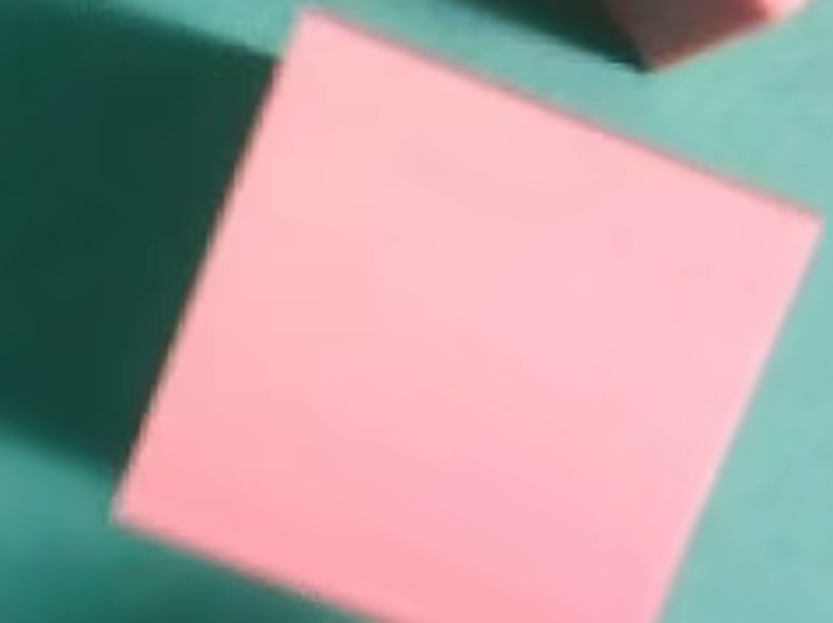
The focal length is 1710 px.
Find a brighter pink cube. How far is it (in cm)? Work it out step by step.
Location: (467, 355)
Endpoints: (203, 261), (719, 470)
Span in the image = sqrt((719 - 203)^2 + (470 - 261)^2) = 557 px
True span: about 3.0 cm
Distance from the camera = focal length * true span / span in the image = 1710 * 3.0 / 557 = 9.2 cm
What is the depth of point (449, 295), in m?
0.09
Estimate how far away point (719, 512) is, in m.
0.13
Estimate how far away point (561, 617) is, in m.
0.10
